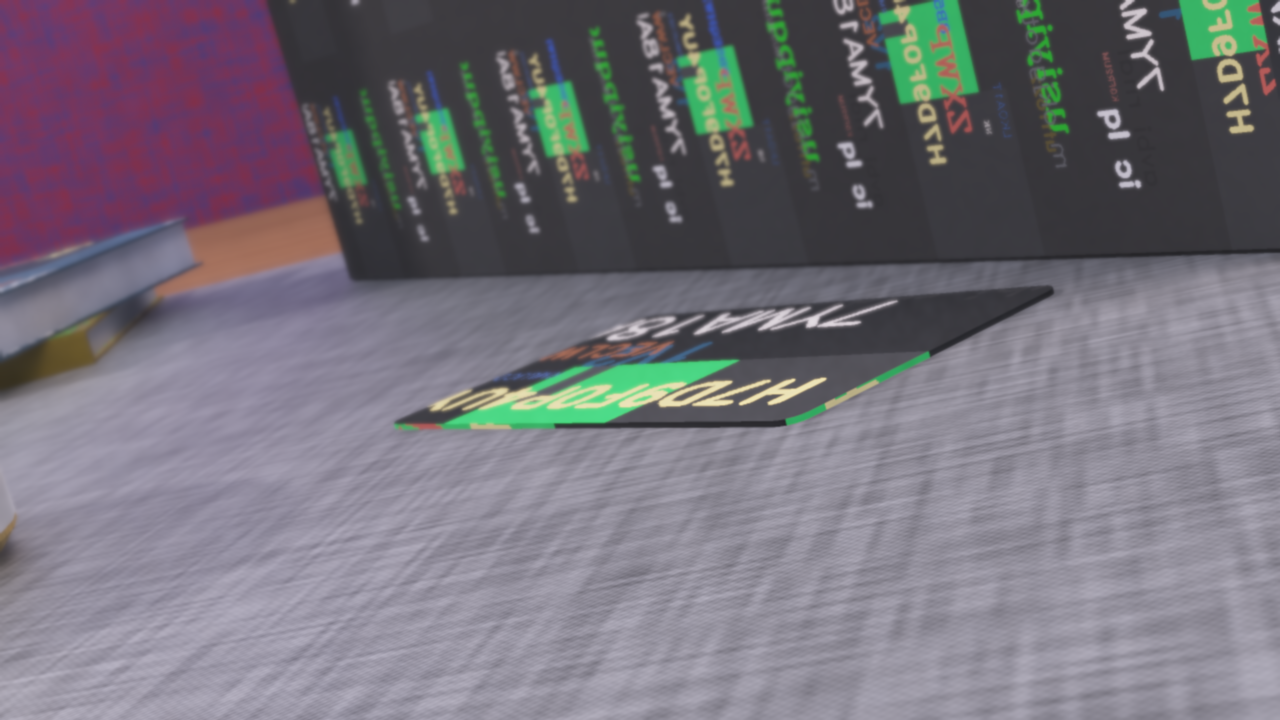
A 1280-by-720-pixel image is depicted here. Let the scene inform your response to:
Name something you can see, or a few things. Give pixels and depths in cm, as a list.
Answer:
- card (727, 364): 25.3 cm

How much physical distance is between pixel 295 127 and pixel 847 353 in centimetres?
78.2

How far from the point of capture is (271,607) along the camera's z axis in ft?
0.646

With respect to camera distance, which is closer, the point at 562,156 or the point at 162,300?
the point at 562,156

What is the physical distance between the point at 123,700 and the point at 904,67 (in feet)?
0.513

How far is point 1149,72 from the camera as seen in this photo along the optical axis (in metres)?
0.240

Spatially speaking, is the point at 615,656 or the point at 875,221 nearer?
the point at 615,656

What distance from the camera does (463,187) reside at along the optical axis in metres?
0.424

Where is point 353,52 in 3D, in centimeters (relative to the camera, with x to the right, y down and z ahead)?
(-7.0, -7.5, 45.1)

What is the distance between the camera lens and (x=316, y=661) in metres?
0.174

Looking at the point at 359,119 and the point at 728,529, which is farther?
the point at 359,119

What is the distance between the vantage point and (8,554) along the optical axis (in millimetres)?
263

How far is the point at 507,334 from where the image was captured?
0.338m

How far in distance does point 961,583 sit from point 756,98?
7.05 inches

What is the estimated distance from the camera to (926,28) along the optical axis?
273 millimetres

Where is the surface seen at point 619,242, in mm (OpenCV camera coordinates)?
(-4, -24, 371)

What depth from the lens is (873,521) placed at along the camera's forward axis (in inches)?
6.69

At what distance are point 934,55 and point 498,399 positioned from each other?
8.2 cm
